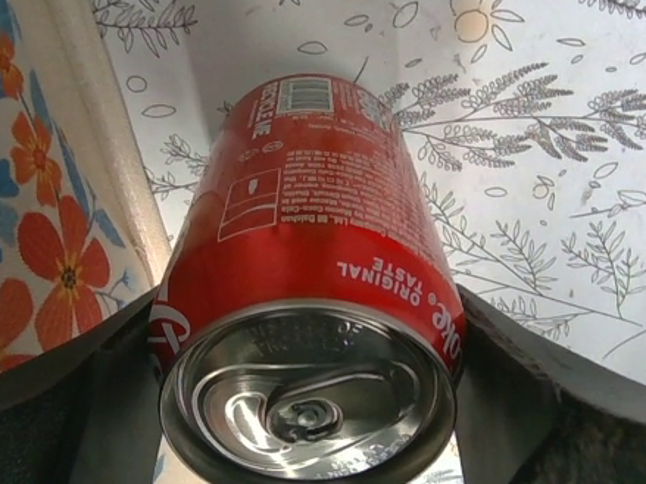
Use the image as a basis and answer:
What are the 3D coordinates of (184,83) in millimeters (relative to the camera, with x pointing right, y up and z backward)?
(-46, 53, -189)

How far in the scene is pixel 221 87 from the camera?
7.49 inches

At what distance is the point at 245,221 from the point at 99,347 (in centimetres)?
3.6

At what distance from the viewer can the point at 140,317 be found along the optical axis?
0.401 ft

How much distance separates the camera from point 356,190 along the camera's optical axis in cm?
12.3

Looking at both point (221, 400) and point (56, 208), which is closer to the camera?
point (221, 400)

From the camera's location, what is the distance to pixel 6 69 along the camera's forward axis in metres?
0.14

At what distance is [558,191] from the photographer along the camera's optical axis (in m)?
0.21

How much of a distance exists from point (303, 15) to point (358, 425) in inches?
4.97

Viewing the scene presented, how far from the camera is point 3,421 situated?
6.8 centimetres

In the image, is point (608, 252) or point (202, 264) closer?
point (202, 264)

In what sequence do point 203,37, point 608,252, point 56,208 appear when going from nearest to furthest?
1. point 56,208
2. point 203,37
3. point 608,252

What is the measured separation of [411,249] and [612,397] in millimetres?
47

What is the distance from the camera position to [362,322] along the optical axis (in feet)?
0.33

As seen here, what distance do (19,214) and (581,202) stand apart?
0.19 meters

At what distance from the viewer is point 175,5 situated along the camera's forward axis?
176mm

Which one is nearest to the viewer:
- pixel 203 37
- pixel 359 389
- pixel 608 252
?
pixel 359 389

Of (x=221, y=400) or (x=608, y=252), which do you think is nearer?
(x=221, y=400)

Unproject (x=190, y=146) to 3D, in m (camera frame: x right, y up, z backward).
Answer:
(-0.047, 0.034, -0.201)

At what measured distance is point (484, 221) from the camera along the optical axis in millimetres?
220

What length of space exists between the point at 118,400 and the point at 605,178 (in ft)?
0.60

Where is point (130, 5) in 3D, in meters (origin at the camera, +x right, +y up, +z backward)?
(-0.060, 0.074, -0.175)

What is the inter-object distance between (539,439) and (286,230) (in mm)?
56
